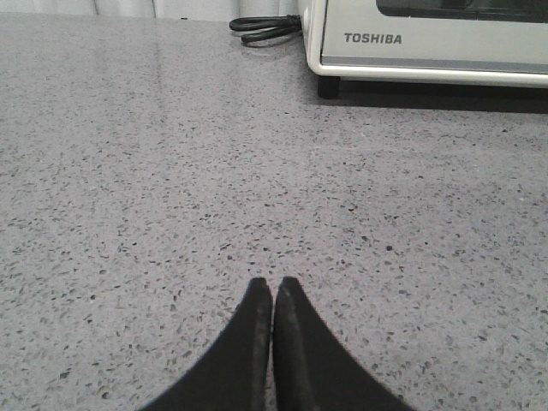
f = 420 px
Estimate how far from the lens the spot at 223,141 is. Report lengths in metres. 0.287
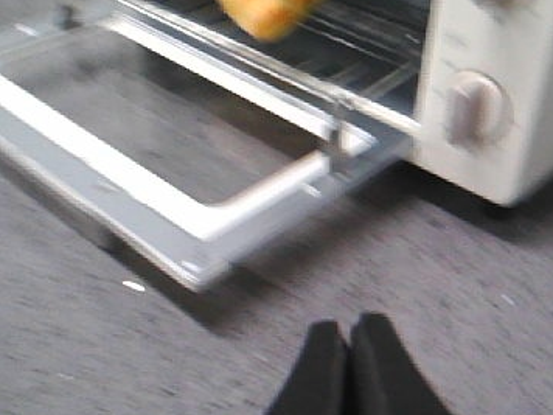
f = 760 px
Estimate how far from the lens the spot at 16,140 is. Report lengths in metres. 0.425
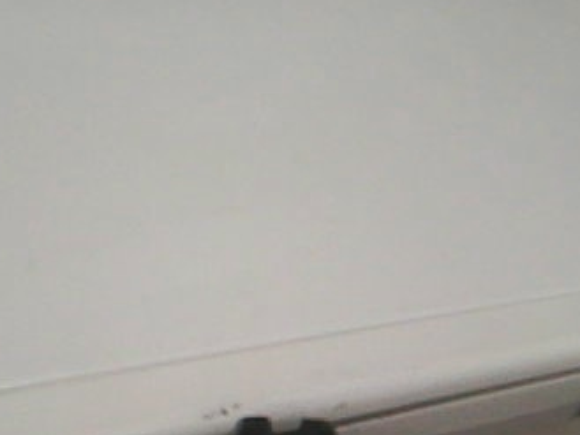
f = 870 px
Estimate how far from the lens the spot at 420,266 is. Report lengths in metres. 0.168
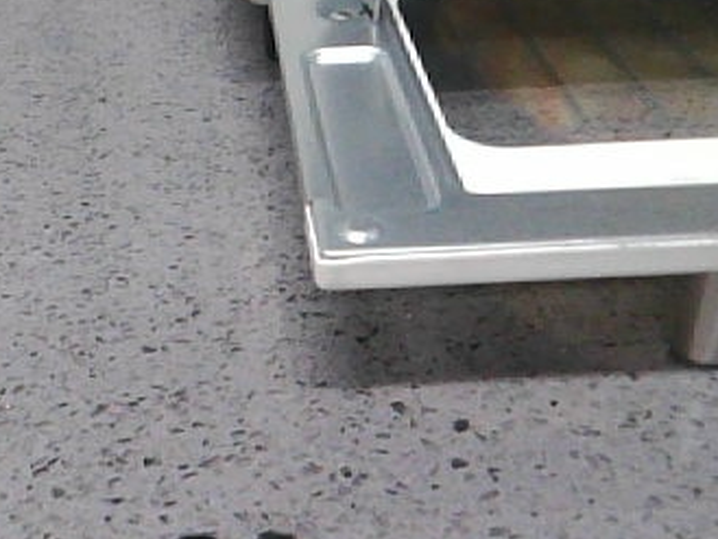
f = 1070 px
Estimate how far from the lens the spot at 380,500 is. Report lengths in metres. 0.190
